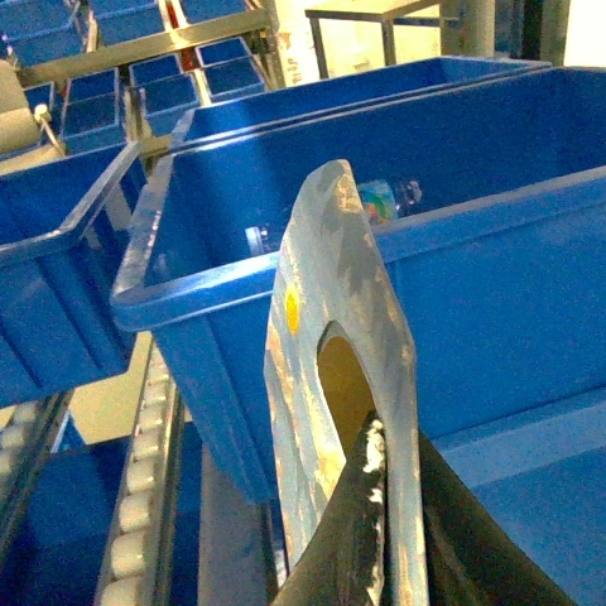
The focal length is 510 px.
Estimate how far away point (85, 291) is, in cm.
50.1
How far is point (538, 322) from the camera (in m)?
0.309
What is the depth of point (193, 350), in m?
0.261
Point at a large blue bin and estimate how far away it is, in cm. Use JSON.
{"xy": [25, 246], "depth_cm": 45.5}
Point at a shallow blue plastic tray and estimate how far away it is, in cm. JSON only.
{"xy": [306, 101], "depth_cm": 83.6}
